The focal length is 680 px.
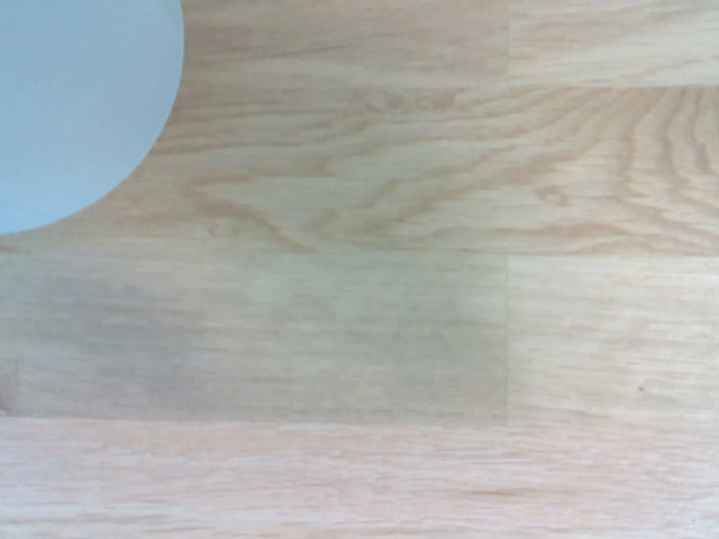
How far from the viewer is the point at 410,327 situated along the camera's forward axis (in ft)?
0.68

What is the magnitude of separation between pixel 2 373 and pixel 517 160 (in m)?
0.17

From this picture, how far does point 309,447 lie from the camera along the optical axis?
20.5cm

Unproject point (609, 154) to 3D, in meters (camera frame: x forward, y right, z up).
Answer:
(0.208, 0.075, 0.033)

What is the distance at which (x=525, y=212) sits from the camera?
20.7cm

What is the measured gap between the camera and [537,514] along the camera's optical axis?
20.1cm

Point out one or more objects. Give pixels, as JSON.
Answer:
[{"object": "pale blue disc", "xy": [78, 100]}]

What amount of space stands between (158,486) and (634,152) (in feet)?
0.57

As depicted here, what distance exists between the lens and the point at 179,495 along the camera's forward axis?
0.671 ft

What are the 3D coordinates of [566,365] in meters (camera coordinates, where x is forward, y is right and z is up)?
(0.204, 0.061, -0.030)

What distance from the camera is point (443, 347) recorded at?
206 mm

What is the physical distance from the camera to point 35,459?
0.678ft

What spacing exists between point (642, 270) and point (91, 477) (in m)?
0.18

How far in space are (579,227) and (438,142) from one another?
0.05 meters

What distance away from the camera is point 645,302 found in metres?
0.20
